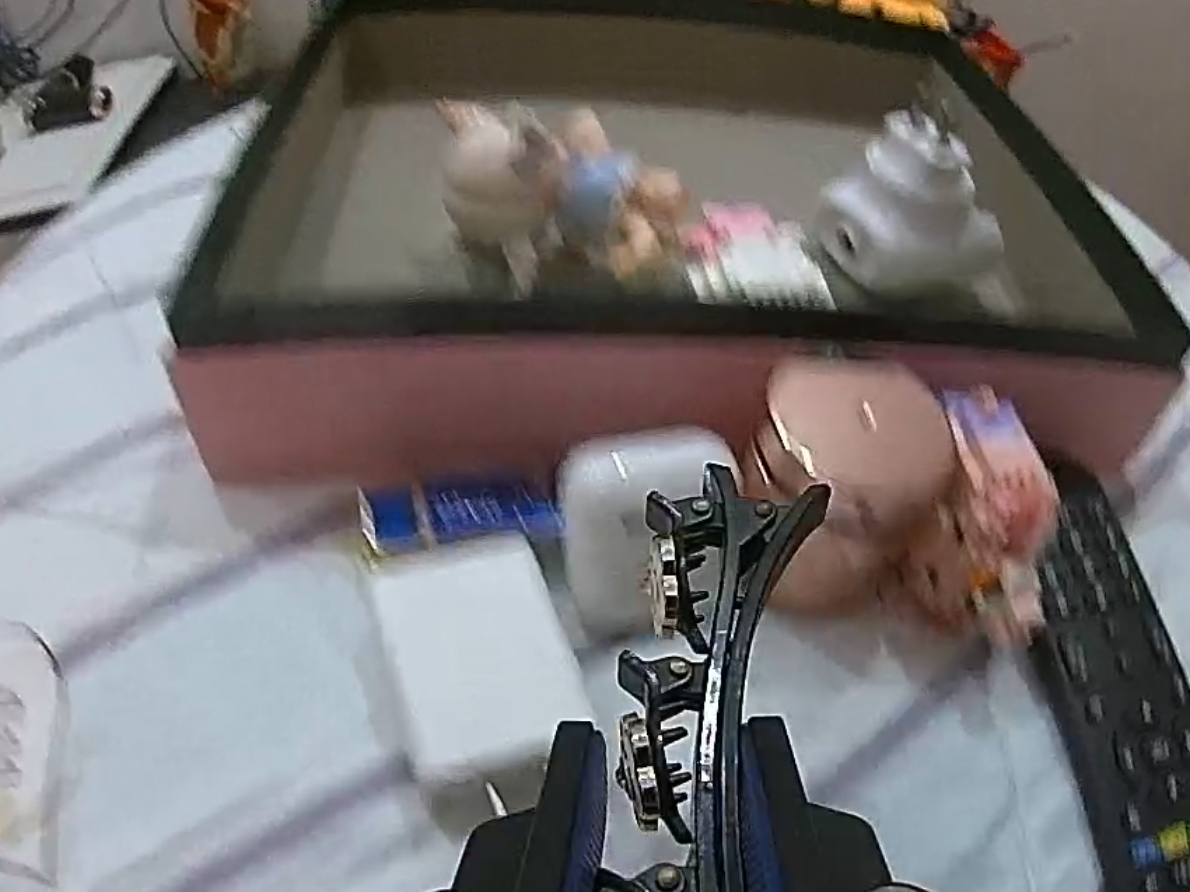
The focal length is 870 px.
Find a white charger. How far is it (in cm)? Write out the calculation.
Position in the image: (479, 670)
Endpoints: (390, 681), (567, 639)
Size in the image = sqrt((567 - 390)^2 + (681 - 639)^2) = 182 px
True size ≈ 3.9 cm
Depth = focal length * true size / size in the image = 870 * 3.9 / 182 = 18.6 cm
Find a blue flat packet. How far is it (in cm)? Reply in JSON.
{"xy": [458, 516], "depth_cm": 20.6}
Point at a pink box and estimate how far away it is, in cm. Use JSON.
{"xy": [682, 410], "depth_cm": 21.9}
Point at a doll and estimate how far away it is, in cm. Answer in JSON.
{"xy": [595, 198], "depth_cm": 25.1}
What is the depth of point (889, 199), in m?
0.271
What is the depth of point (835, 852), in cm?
8.8
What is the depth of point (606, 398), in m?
0.213
